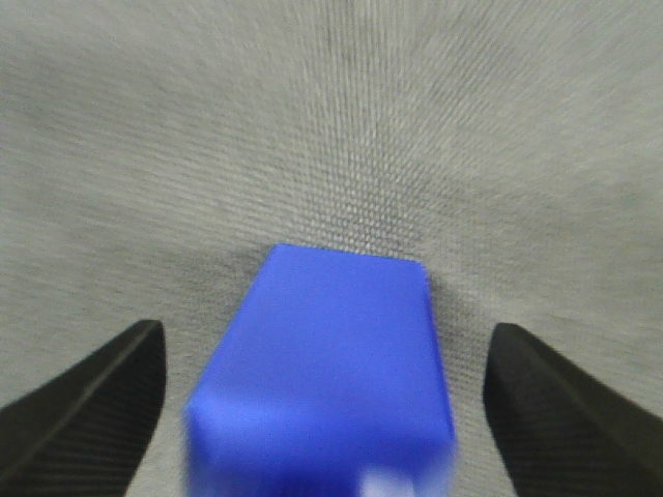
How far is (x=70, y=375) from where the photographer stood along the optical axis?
88mm

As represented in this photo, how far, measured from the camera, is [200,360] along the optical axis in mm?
163

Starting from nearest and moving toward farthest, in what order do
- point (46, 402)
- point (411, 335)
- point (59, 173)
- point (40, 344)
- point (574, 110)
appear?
point (46, 402)
point (411, 335)
point (574, 110)
point (59, 173)
point (40, 344)

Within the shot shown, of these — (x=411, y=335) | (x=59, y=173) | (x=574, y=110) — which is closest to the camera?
(x=411, y=335)

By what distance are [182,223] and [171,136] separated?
0.98 inches

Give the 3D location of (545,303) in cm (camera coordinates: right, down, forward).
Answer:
(5.9, 2.0, 14.1)

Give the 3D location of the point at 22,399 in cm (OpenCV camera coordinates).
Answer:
(-5.0, 2.7, 8.4)

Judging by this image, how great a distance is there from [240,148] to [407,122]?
45 millimetres

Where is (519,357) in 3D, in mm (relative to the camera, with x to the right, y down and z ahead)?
(37, 25, 100)

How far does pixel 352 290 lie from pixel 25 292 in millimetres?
111

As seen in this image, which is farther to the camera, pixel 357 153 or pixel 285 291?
pixel 357 153

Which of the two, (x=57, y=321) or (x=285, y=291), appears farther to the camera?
(x=57, y=321)

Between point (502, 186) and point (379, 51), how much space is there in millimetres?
47

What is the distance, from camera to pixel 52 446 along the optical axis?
0.078 m

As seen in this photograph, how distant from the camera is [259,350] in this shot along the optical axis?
0.093 meters

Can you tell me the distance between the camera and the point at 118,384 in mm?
92

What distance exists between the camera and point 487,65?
0.124m

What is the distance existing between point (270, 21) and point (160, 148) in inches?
1.80

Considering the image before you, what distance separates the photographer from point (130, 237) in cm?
15.2

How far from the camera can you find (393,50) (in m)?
0.125

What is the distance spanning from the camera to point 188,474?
0.086m

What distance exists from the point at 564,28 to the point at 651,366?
0.094 metres

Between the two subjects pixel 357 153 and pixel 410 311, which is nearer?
pixel 410 311
